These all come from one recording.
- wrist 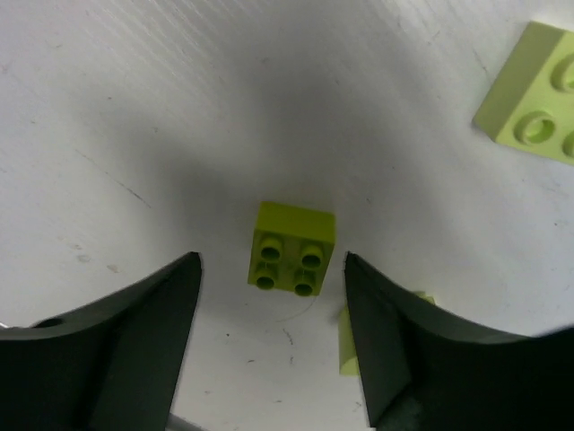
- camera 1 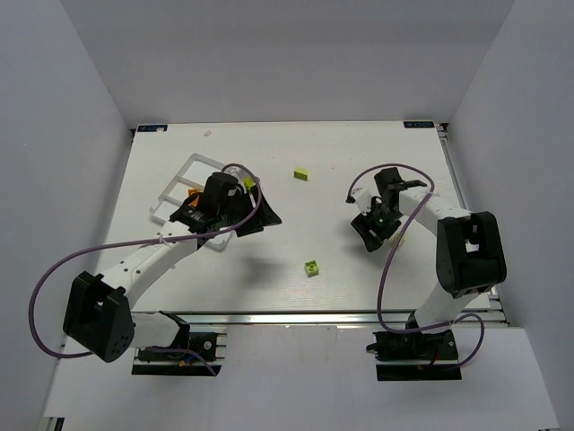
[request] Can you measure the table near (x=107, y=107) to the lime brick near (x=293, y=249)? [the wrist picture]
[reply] 8.7 cm
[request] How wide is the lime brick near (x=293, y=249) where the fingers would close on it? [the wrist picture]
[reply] 3.1 cm
